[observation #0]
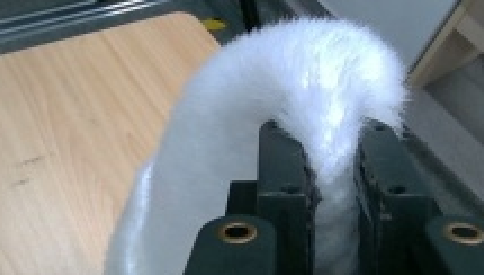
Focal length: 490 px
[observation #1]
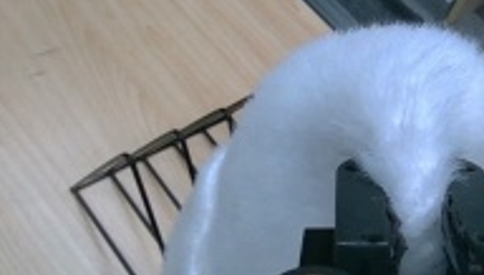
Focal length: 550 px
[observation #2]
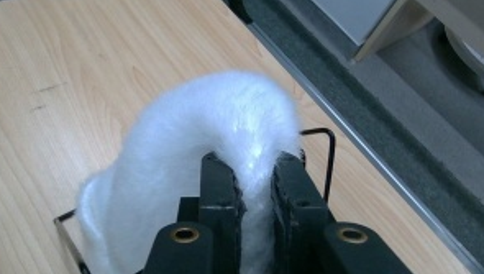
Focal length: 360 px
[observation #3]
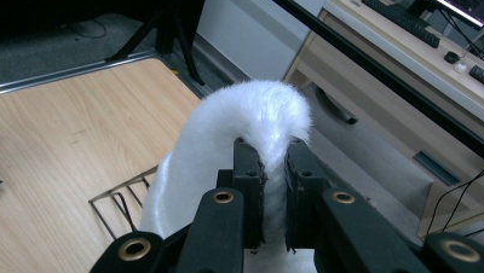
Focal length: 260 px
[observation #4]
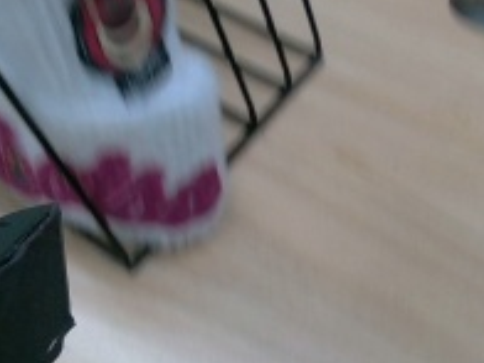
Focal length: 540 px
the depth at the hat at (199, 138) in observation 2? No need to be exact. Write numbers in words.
thirteen centimetres

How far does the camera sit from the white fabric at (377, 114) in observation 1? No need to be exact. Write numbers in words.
twelve centimetres

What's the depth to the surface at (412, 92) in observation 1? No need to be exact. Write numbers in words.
twelve centimetres

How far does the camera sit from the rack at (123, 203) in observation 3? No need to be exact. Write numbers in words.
forty-five centimetres

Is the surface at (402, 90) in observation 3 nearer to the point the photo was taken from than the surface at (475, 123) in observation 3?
yep

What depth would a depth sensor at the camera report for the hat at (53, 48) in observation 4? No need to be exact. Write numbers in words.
eighteen centimetres

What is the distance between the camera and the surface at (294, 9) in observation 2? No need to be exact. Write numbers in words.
one hundred fifty-four centimetres

